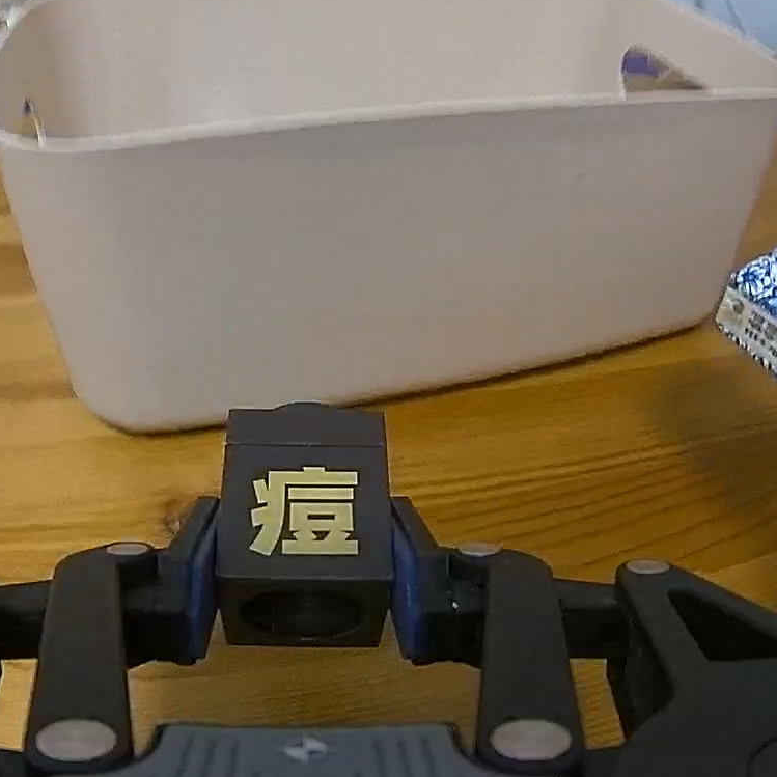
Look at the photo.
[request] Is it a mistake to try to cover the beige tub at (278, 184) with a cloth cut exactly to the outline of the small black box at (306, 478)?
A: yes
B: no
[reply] A
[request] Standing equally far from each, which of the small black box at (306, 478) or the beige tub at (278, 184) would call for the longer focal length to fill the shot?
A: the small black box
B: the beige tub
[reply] A
